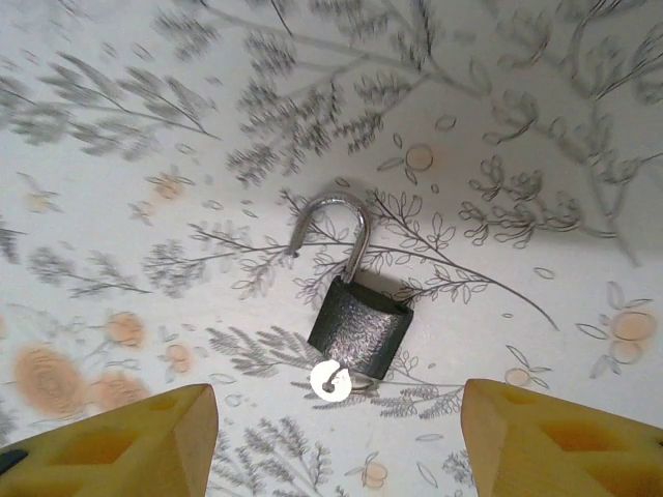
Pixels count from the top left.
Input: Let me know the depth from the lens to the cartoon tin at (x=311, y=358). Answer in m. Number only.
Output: Not found
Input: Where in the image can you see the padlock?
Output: (x=361, y=328)
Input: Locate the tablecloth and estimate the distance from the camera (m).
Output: (x=539, y=186), 0.133 metres
